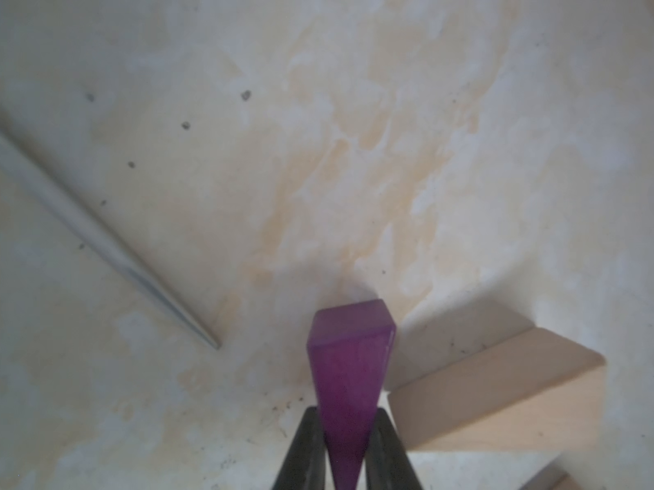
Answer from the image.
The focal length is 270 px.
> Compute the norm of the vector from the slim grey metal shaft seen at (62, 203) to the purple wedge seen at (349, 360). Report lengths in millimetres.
99 mm
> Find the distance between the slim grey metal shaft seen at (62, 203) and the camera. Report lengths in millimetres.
88 mm
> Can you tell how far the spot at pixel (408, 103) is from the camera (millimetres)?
91 mm
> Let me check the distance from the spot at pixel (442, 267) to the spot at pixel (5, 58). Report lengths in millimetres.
152 mm
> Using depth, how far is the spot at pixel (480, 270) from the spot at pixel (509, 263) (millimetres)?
11 mm
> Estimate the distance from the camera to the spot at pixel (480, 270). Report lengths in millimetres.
98 mm
